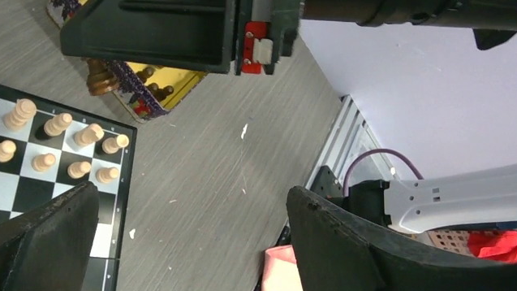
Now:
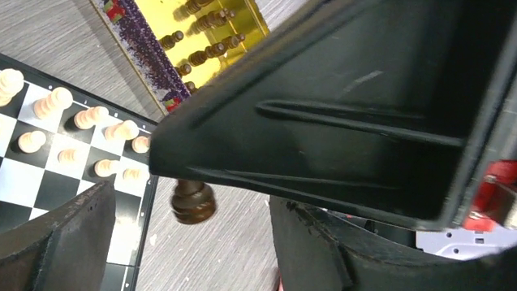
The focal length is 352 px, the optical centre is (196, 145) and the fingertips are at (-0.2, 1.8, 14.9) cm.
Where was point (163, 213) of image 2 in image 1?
[140, 208]
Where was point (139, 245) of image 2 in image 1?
[117, 238]
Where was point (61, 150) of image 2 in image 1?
[33, 157]
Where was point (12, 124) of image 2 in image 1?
out of view
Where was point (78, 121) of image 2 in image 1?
[47, 129]
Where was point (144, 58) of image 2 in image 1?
[106, 66]
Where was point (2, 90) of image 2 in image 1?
out of view
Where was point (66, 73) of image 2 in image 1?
[34, 87]
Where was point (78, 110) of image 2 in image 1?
[46, 119]
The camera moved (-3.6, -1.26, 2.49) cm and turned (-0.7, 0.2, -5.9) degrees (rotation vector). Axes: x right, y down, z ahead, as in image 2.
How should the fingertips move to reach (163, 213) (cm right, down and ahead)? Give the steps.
Same point in image 1: (140, 208)
Lens distortion: small
With the camera's turn undone = (140, 208) rotated by (0.7, -0.2, 5.9) degrees = (133, 197)
Shift in x = 133 - 163 = -30 px
Pixels from centre = 133 - 196 = -63 px
Depth = (focal length · move right - pixels from centre · move ahead) / shift = (352 · (-3.6) - (-63) · 2.49) / (-30) = (-1267.2 - (-156.87)) / (-30) = -1110.33 / (-30) = 37.0 cm
Right of the camera = (x - centre x) · depth / focal length = (163 - 196) · 37.0 / 352 = -3.5 cm
Down from the camera = (y - centre y) · depth / focal length = (213 - 145) · 37.0 / 352 = 7.1 cm
Offset = (right, down, depth) - fingertips = (-3.5, 7.1, 37.0) - (-0.2, 1.8, 14.9) = (-3.3, 5.3, 22.1) cm
Between the fingers? no
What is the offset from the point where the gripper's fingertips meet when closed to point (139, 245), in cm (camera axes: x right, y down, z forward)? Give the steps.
Same point in image 1: (117, 238)
Lens distortion: small
With the camera's turn undone = (117, 238) rotated by (0.7, -0.2, 5.9) degrees = (107, 225)
Shift in x = 107 - 139 = -32 px
Pixels from centre = 107 - 196 = -89 px
Depth = (focal length · move right - pixels from centre · move ahead) / shift = (352 · (-3.6) - (-89) · 2.49) / (-32) = (-1267.2 - (-221.61)) / (-32) = -1045.59 / (-32) = 32.7 cm
Right of the camera = (x - centre x) · depth / focal length = (139 - 196) · 32.7 / 352 = -5.3 cm
Down from the camera = (y - centre y) · depth / focal length = (245 - 145) · 32.7 / 352 = 9.3 cm
Offset = (right, down, depth) - fingertips = (-5.3, 9.3, 32.7) - (-0.2, 1.8, 14.9) = (-5.1, 7.5, 17.8) cm
Between the fingers? no
